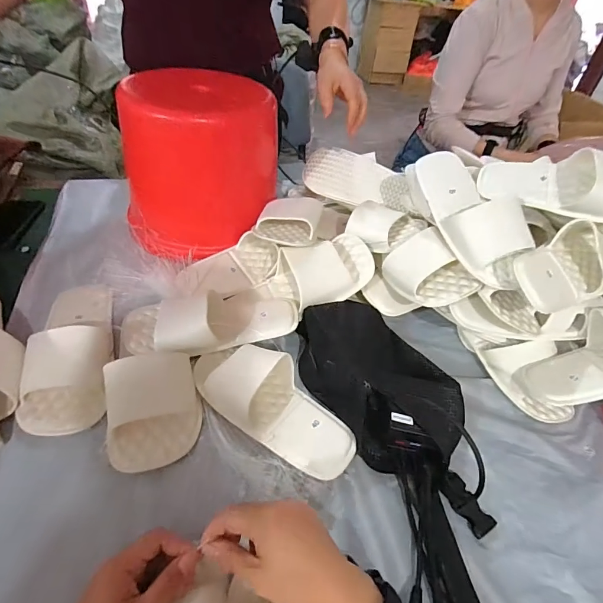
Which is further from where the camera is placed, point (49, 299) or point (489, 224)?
point (49, 299)

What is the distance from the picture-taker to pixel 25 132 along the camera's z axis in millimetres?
1173

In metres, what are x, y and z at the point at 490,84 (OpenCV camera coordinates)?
(0.517, -0.594, 1.030)

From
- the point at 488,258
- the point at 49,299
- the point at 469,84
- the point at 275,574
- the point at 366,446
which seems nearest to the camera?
the point at 275,574

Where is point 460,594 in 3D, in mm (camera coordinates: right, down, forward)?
(149, 273, 346)

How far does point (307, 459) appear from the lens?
41.7 cm

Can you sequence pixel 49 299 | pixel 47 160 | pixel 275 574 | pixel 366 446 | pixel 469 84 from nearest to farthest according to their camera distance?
pixel 275 574 → pixel 366 446 → pixel 49 299 → pixel 469 84 → pixel 47 160

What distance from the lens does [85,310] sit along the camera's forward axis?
54.0cm

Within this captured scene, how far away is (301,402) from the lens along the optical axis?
1.524 feet

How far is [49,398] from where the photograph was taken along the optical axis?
0.446 m

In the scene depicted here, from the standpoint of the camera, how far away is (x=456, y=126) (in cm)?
102.3

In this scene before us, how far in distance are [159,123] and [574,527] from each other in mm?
723

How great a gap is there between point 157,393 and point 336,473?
23.1cm

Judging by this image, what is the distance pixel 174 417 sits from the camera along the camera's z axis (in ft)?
1.448

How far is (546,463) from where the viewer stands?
45.7cm

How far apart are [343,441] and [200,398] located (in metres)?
0.183

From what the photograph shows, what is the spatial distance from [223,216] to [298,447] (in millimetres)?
407

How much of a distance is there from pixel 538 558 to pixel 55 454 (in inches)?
20.50

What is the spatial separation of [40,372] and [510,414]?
23.82 inches

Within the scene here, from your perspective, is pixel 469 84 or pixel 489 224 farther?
pixel 469 84

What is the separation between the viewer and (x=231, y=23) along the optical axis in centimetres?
79.2

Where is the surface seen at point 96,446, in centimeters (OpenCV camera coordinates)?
(-22.8, 16.2, 41.6)

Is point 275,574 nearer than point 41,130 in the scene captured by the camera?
Yes
